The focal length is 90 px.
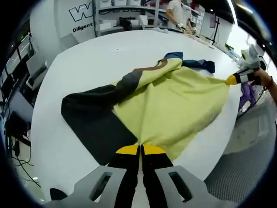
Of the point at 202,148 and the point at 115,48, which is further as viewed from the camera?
the point at 115,48

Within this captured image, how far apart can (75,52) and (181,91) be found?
73.3 centimetres

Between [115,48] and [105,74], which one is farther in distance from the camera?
[115,48]

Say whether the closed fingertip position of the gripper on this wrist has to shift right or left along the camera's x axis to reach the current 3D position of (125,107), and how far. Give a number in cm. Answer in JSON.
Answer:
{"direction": "left", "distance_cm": 2.9}

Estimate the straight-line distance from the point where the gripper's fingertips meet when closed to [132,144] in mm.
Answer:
41

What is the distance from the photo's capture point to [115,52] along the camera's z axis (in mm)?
393

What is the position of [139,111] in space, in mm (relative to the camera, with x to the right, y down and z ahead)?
(-1, 16, 186)

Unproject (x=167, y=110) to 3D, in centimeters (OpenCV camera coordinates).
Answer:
(5.3, 1.3, 17.9)

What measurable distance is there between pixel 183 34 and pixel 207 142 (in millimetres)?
1584

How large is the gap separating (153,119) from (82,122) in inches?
6.04

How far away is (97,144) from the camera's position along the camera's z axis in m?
0.151

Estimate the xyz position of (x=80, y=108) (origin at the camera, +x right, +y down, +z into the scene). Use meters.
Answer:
(-0.136, 0.011, 0.178)

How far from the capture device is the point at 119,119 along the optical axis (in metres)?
0.187

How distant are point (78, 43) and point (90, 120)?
2062mm

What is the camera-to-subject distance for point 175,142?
5.53 inches

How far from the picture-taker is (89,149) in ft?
0.469

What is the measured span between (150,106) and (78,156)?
185 mm

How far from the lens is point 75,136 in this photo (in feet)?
0.516

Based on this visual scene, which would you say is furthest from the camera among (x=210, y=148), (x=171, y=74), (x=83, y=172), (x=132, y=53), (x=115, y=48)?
(x=115, y=48)

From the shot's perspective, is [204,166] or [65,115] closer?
[204,166]

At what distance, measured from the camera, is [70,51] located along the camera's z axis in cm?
52.7

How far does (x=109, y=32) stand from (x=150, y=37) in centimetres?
171.7

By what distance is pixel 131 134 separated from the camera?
165 mm

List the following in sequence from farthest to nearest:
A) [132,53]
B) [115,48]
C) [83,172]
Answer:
1. [115,48]
2. [132,53]
3. [83,172]

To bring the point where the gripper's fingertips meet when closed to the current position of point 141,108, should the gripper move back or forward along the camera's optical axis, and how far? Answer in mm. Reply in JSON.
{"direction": "forward", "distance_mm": 66}

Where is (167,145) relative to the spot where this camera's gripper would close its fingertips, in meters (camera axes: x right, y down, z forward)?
(0.046, 0.017, 0.011)

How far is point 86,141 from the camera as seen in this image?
0.497ft
